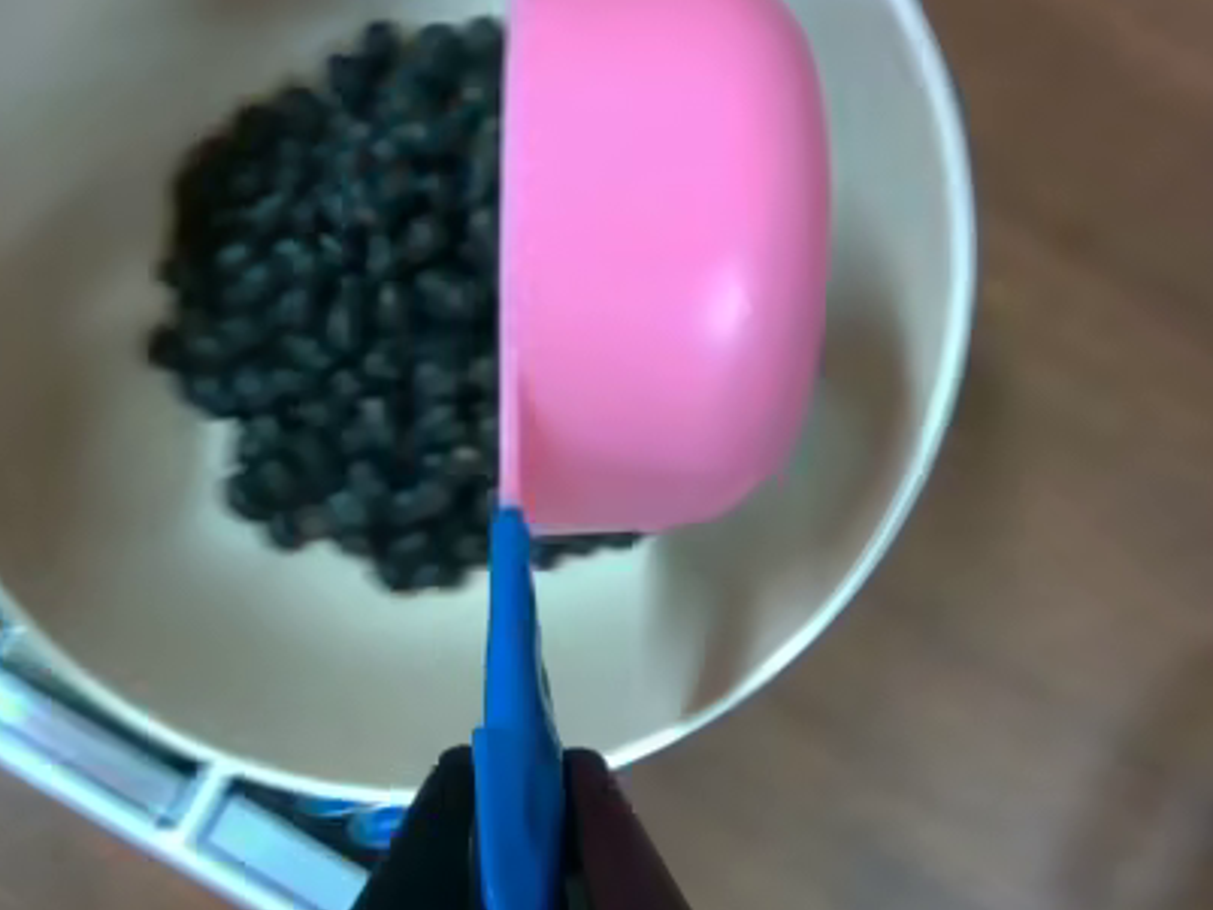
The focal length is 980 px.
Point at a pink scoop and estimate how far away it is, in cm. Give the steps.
Position in the image: (673, 258)
Opposite edges: (504, 236), (825, 242)
Apparent size = √((825 - 504)² + (242 - 236)²) = 321 px
True size ≈ 3.8 cm
Depth = focal length · true size / apparent size = 980 · 3.8 / 321 = 11.6 cm
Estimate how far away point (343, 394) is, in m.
0.193
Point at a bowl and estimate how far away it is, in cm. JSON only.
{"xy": [22, 258], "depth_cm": 17.6}
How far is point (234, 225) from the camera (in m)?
0.200
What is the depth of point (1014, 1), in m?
0.247
